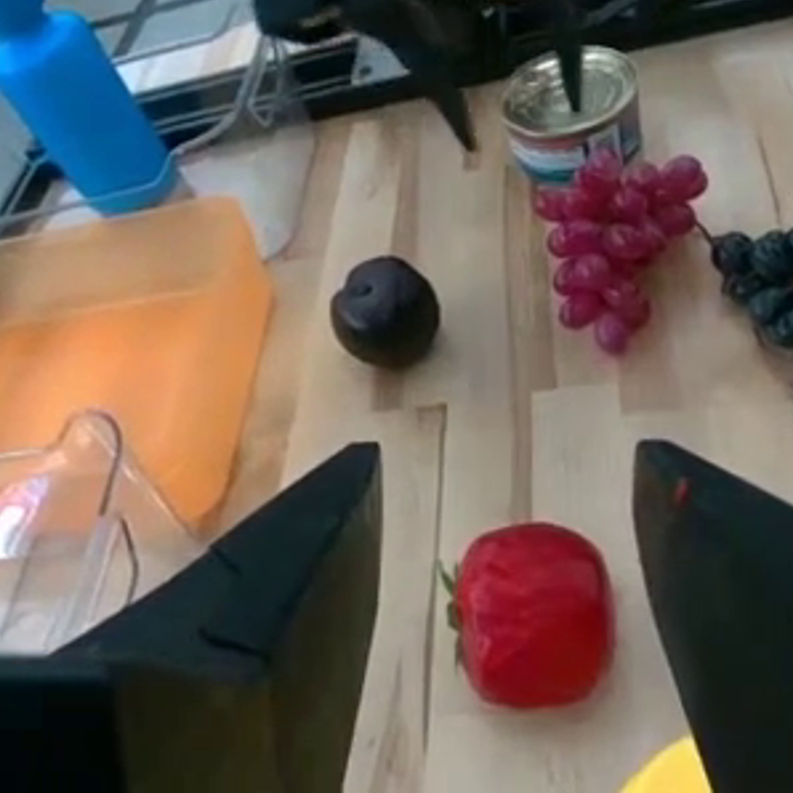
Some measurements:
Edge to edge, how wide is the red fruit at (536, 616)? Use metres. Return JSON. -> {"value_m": 0.058}
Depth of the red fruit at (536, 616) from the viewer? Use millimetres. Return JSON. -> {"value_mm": 304}
